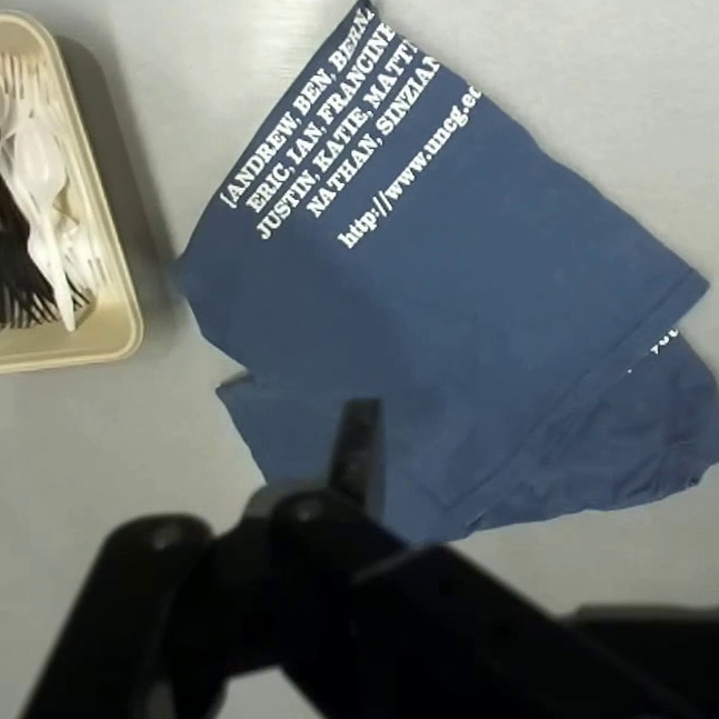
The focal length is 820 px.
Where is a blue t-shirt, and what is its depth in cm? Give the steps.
Location: (417, 270)
Edges: (234, 167), (553, 434)
Apparent size = sqrt((553 - 234)^2 + (434 - 167)^2) = 416 px
Real size: about 27.9 cm
Depth = focal length * real size / apparent size = 820 * 27.9 / 416 = 55.0 cm
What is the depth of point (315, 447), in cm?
60.8
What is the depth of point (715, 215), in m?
0.51
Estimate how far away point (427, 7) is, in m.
0.49
